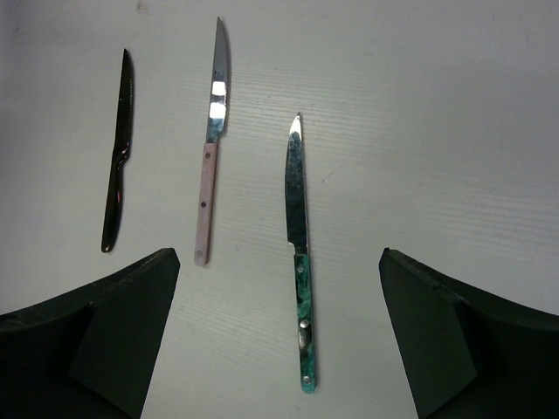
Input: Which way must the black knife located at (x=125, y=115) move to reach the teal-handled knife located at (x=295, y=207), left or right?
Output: right
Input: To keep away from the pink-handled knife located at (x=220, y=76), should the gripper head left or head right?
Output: right
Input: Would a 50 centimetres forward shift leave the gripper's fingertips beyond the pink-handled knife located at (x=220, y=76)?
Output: yes
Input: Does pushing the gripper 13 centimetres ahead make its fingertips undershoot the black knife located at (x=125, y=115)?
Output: yes
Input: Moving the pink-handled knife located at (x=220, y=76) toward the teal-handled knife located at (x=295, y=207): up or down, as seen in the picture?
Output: down
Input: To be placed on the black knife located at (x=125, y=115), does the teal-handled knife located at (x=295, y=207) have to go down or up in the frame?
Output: up
